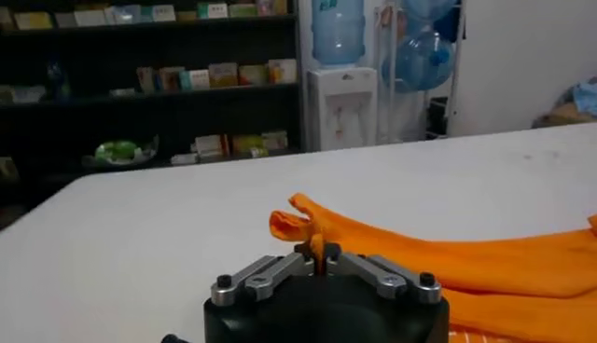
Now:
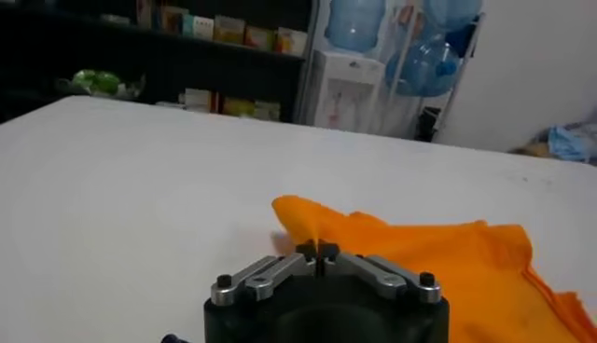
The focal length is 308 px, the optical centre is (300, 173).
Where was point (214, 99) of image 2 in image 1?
[223, 141]
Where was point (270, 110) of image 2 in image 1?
[277, 138]
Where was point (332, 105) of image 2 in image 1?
[335, 121]
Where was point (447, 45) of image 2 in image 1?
[436, 34]
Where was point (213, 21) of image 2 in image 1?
[207, 71]
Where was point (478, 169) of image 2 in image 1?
[478, 157]
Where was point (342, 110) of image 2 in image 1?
[346, 123]
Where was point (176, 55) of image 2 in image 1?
[181, 109]
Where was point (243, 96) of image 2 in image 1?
[250, 132]
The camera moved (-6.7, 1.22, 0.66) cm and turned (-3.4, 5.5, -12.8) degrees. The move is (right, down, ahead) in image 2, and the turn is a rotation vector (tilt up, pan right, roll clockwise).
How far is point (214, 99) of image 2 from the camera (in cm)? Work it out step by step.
Same point in image 1: (223, 141)
Lens distortion: small
Without the rotation = (223, 141) rotated by (3.4, -5.5, 12.8) degrees = (202, 101)
Disparity in x = 202 - 214 = -12 px
Pixels from centre = 202 - 300 = -98 px
Depth = (focal length * move right - pixels from centre * move ahead) / disparity = (308 * (-6.7) - (-98) * 0.66) / (-12) = (-2063.6 - (-64.68)) / (-12) = -1998.92 / (-12) = 166.6 cm
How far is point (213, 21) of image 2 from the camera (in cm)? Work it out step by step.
Same point in image 1: (207, 71)
Lens distortion: small
Without the rotation = (207, 71) rotated by (3.4, -5.5, 12.8) degrees = (200, 24)
Disparity in x = 200 - 213 = -13 px
Pixels from centre = 200 - 300 = -100 px
Depth = (focal length * move right - pixels from centre * move ahead) / disparity = (308 * (-6.7) - (-100) * 0.66) / (-13) = (-2063.6 - (-66)) / (-13) = -1997.6 / (-13) = 153.7 cm
